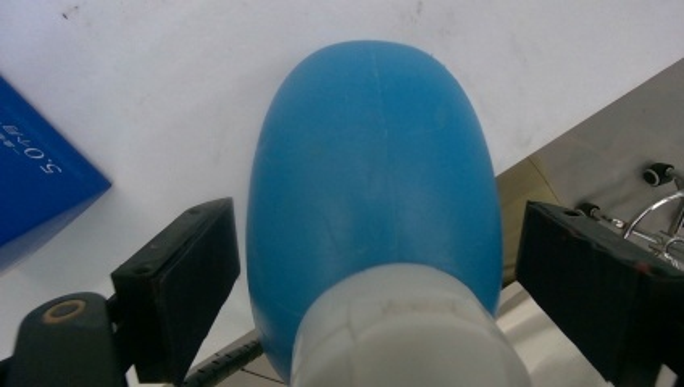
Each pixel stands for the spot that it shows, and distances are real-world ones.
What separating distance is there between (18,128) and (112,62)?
5.9cm

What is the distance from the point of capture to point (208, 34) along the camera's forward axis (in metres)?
0.20

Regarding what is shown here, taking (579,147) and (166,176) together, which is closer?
(166,176)

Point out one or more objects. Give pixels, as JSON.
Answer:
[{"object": "white cap", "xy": [404, 326]}, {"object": "bottle", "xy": [371, 178]}]

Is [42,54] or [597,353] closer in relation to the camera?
[597,353]

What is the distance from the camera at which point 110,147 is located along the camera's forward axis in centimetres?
21.4

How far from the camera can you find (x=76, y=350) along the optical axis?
0.05 m

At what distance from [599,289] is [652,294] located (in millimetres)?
11

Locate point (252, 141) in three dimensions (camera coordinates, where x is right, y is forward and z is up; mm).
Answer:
(-56, 218, 33)

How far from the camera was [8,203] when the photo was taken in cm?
16.2

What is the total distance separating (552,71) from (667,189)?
1186 millimetres

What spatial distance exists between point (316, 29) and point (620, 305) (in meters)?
0.19

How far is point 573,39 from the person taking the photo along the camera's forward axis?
20.3 centimetres

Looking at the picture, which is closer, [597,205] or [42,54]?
[42,54]

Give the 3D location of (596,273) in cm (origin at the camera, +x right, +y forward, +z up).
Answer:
(5.3, 7.3, -1.7)

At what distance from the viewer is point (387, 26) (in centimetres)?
19.7

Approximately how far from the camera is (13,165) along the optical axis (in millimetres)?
172

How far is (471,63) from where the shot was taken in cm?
20.4
